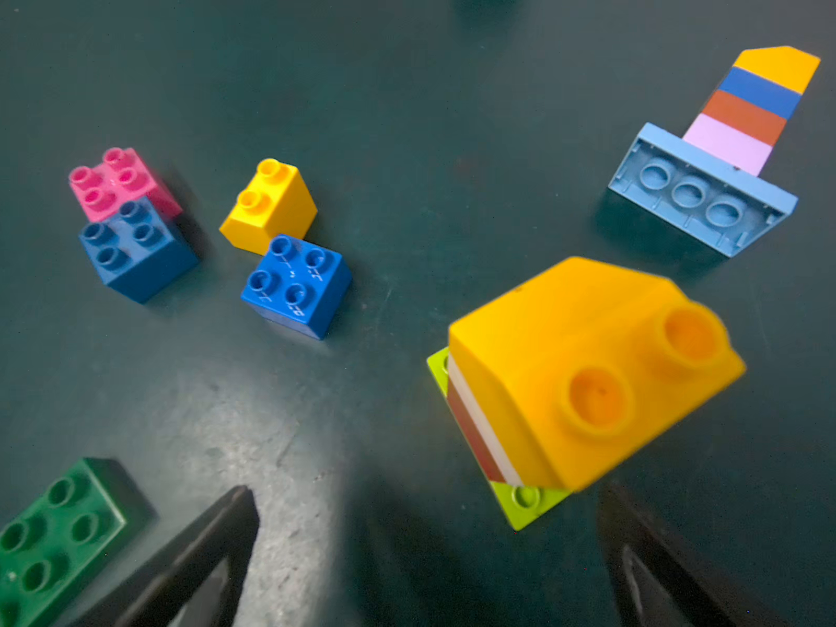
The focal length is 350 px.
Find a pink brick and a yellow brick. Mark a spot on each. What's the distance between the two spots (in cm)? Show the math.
Pink brick: at (109, 184), depth ≈ 17.0 cm
Yellow brick: at (273, 207), depth ≈ 15.3 cm
Difference across the image ≈ 8.8 cm
Depth difference = 17.0 - 15.3 = 1.7 cm
Straight-line distance = sqrt(difference across the image^2 + depth difference^2) = sqrt(8.8^2 + 1.7^2) = 9.0 cm
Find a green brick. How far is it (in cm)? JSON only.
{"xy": [26, 576], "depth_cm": 11.8}
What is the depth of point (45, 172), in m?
0.199
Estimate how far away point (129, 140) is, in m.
0.208
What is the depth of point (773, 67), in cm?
17.6
